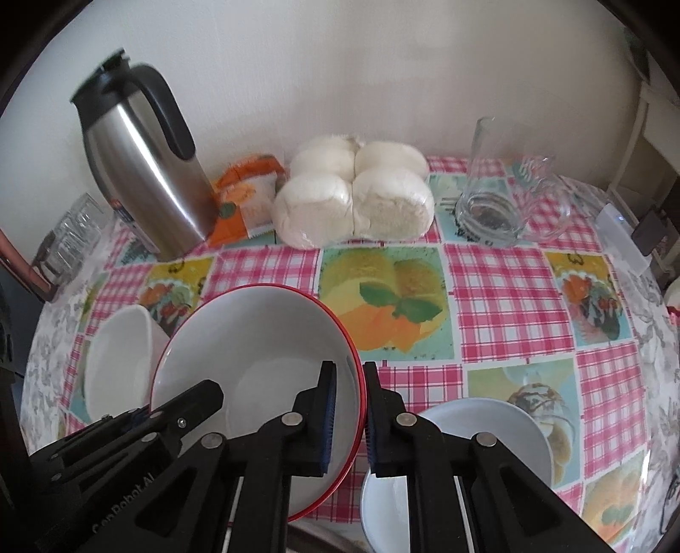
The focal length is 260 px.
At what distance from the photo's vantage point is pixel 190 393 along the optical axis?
111mm

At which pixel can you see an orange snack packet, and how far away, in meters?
(242, 195), 0.255 meters

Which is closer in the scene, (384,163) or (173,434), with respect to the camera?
(173,434)

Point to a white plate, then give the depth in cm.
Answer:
(501,418), 11.8 cm

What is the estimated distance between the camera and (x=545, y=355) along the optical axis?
17.1cm

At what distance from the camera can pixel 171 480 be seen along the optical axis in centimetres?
4.6

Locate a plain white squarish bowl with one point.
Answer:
(116, 362)

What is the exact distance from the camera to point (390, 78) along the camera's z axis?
0.844 feet

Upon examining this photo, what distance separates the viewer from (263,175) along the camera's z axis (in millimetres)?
287

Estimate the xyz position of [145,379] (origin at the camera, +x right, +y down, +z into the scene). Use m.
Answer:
(-0.207, 0.082, 0.204)

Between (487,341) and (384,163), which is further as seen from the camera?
(384,163)

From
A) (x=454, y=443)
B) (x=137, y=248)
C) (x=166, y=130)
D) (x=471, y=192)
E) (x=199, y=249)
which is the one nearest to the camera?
(x=454, y=443)

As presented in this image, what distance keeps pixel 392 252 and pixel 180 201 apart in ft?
0.80

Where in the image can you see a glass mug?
(492,192)

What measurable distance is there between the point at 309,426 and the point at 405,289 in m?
0.16

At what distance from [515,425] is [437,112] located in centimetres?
39.3

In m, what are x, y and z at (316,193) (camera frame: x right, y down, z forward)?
(-0.023, -0.086, 0.198)

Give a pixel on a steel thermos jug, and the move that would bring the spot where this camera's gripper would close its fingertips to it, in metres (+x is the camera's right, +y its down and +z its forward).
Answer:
(148, 169), offset (-0.205, -0.172, 0.060)

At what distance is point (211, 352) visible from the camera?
0.14 m

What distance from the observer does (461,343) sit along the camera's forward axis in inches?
7.46

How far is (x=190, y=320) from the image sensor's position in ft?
0.42
